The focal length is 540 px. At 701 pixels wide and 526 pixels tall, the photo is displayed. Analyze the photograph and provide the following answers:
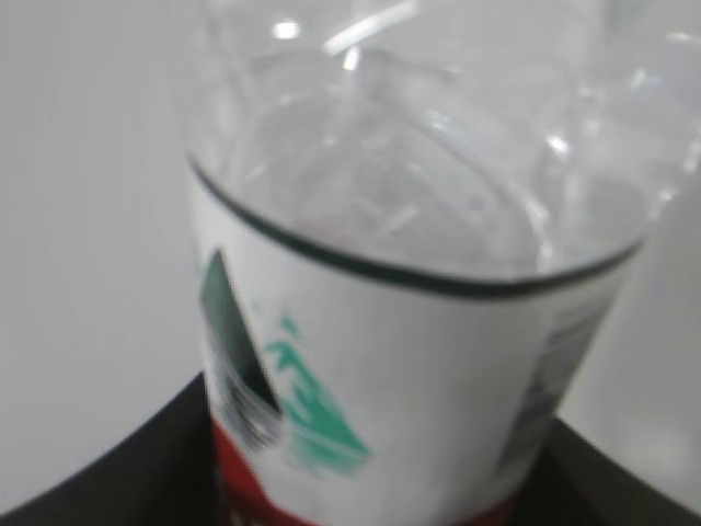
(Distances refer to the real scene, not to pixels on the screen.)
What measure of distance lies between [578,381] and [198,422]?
20.6 centimetres

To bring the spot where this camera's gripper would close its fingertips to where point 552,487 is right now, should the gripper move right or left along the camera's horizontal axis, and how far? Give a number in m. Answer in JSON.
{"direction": "right", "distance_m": 0.027}

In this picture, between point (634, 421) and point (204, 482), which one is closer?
point (204, 482)

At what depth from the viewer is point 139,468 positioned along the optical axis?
7.7 centimetres

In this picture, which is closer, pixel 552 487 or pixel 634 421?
pixel 552 487

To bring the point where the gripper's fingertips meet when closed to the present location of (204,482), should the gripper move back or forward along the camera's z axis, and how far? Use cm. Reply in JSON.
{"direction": "back", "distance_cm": 2.6}

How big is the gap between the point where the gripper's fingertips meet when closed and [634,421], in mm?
151

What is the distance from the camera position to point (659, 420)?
204 mm

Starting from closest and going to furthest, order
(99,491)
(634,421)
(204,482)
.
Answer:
1. (99,491)
2. (204,482)
3. (634,421)

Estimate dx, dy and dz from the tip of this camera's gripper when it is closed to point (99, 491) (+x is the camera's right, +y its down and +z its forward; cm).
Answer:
(-3.5, 0.1, -4.9)

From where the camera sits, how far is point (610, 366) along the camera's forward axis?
0.744 feet

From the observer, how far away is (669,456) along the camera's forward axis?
0.201m

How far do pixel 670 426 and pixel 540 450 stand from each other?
148mm

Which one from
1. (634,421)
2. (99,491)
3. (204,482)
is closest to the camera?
(99,491)

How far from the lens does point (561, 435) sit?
0.088 m

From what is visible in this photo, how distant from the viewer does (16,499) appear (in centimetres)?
26.7

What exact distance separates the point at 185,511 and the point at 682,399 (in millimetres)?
180

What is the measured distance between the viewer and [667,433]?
0.201 meters

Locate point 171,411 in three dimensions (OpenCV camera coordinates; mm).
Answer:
(-31, 29, 93)

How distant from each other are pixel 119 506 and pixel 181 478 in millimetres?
16

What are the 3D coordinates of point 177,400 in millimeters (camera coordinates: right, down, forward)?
(-31, 28, 97)

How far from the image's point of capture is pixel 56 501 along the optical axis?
69mm

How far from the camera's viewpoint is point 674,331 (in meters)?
0.195

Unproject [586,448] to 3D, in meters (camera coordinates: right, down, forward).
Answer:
(0.037, 0.032, 0.085)
